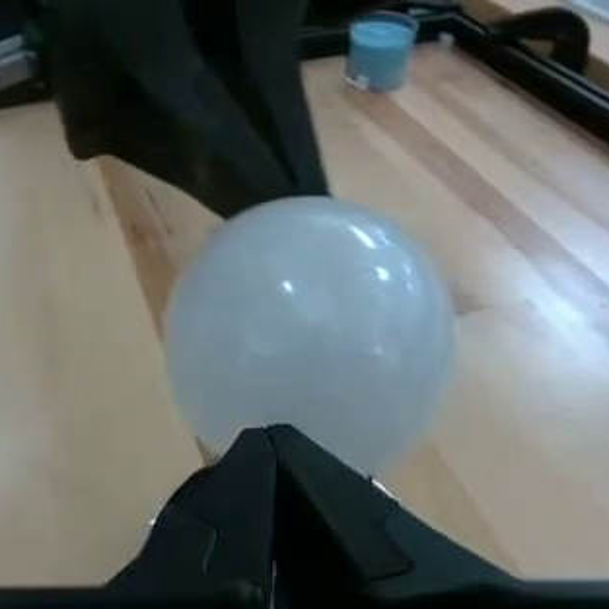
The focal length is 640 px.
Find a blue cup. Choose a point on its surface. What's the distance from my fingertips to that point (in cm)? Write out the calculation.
Where the fingertips would meet: pixel (282, 452), depth ≈ 10.9 cm
Blue cup: pixel (382, 30), depth ≈ 47.7 cm
Ahead = object depth - fingertip depth = 47.7 - 10.9 = 36.8 cm
Right of the fingertips ≈ 11.2 cm
Down from the fingertips ≈ -25.7 cm
Distance = sqrt(ahead^2 + right^2 + down^2) = sqrt(36.8^2 + 11.2^2 + (-25.7)^2) = 46.3 cm
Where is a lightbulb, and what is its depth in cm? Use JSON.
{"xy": [310, 327], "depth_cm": 12.9}
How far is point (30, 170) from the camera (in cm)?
41.5
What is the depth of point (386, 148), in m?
0.425
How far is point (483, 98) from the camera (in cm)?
47.4
